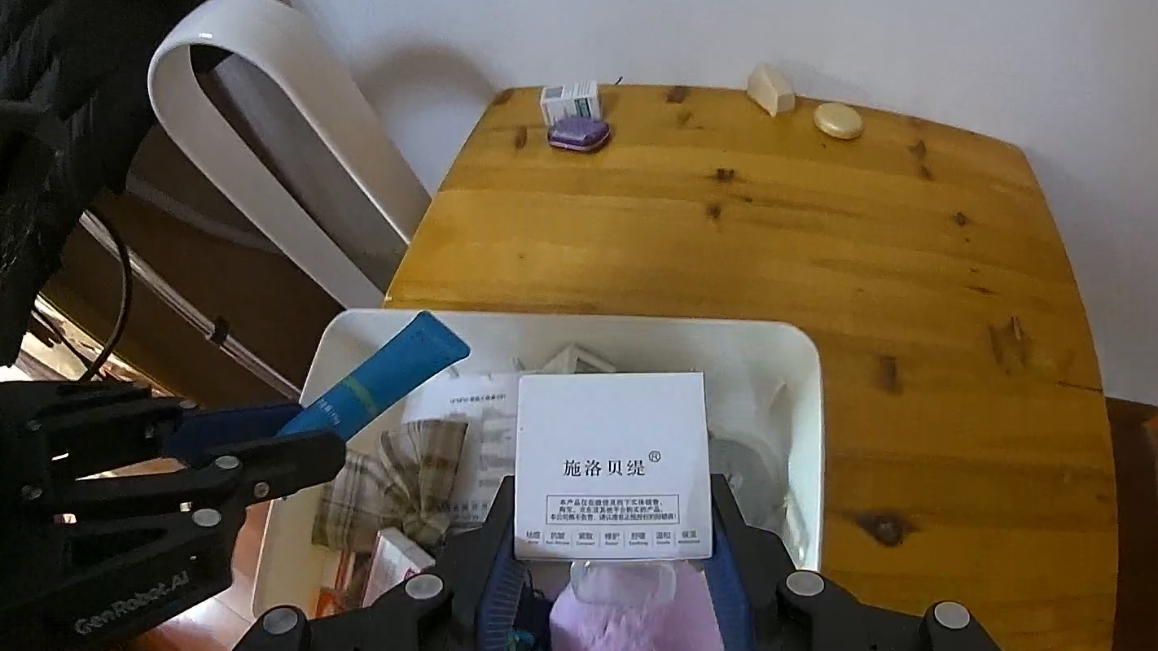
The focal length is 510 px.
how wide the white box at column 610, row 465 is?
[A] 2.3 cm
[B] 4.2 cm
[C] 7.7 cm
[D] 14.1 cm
[B]
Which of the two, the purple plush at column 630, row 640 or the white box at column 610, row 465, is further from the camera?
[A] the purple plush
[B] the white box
[A]
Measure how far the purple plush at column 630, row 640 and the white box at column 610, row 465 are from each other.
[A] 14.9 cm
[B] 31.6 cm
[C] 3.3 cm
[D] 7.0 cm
[A]
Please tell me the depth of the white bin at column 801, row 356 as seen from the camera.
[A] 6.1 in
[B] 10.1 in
[B]
